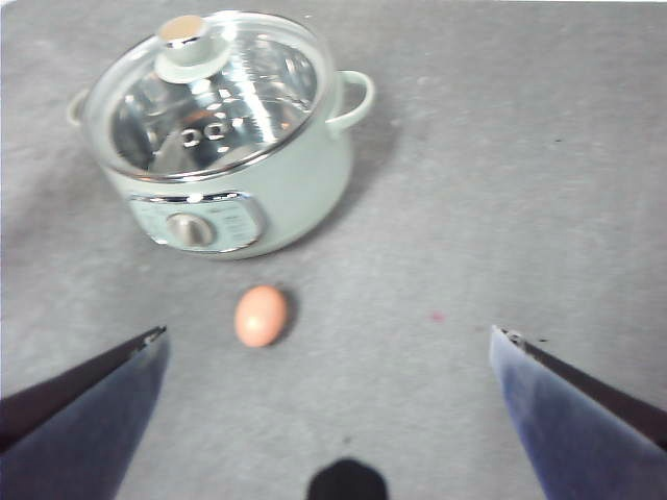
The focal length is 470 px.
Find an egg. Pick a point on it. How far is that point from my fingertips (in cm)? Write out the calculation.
Where the fingertips would meet: pixel (341, 339), depth ≈ 13.4 cm
Egg: pixel (261, 318), depth ≈ 41.1 cm
Forward = object depth - fingertip depth = 41.1 - 13.4 = 27.7 cm
Right of the fingertips ≈ -7.1 cm
Down from the fingertips ≈ 3.5 cm
Distance = √(forward² + right² + down²) = √(27.7² + (-7.1)² + 3.5²) = 28.8 cm
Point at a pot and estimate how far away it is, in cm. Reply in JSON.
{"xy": [216, 125], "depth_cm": 52.5}
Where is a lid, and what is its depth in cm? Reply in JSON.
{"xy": [212, 93], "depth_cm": 50.1}
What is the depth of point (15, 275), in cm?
52.1
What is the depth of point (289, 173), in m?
0.402
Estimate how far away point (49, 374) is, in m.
0.448
